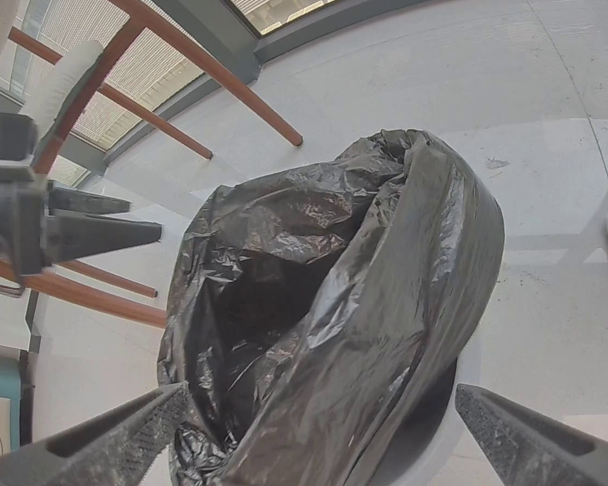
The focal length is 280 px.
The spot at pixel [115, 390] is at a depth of 70.4 centimeters.
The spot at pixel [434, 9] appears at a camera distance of 49.0 centimeters.
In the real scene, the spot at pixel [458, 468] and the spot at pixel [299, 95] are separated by 77.5 centimeters, point to point.
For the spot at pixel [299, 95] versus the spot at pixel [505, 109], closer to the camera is the spot at pixel [505, 109].
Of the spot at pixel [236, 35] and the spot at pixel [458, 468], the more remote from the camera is the spot at pixel [236, 35].
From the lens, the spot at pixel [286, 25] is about 75.6 centimeters away.
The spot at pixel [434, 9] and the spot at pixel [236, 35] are 55.9 centimeters apart.
